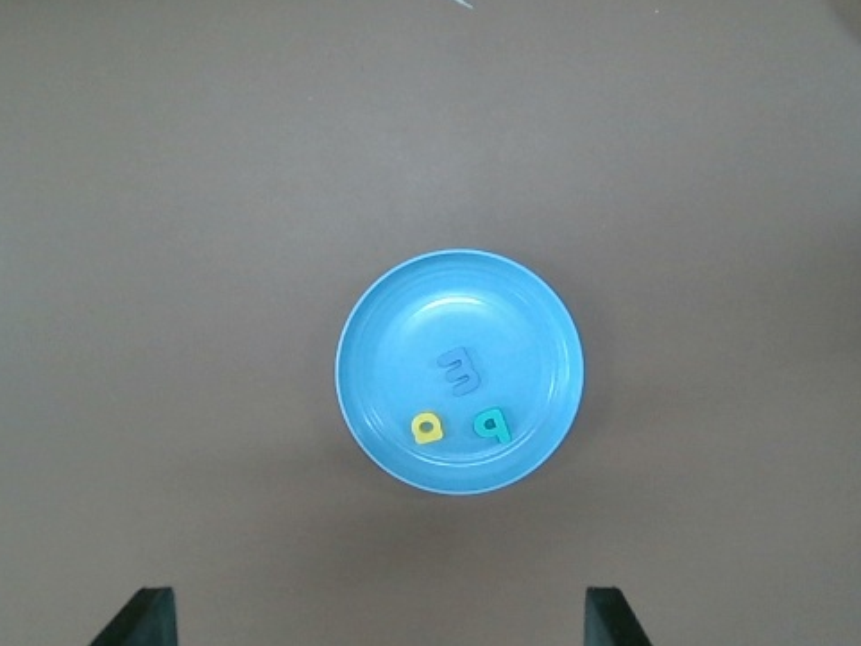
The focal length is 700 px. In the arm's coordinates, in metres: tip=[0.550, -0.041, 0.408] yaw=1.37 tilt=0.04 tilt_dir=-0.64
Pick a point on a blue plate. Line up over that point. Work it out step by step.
Blue plate: pixel (459, 351)
Where the gripper would land: (422, 355)
Error right in the image ≈ 0.031 m
Error up in the image ≈ 0.003 m
Image right, in the arm's axes = (cos(yaw), sin(yaw)) = (cos(1.37), sin(1.37)) = (0.199, 0.980)
Image up, in the arm's axes = (-sin(yaw), cos(yaw)) = (-0.980, 0.199)
Move = error right × image right + error up × image up = 0.031 × (0.199, 0.980) + 0.003 × (-0.980, 0.199) = (0.003, 0.031) m
Target = tip + move = (0.550, -0.041) + (0.003, 0.031) = (0.553, -0.010) m
Distance to move = √(0.003² + 0.031²) = 0.031 m
Already lined up (within 0.02 m)? 0.031 ≥ 0.02, so no
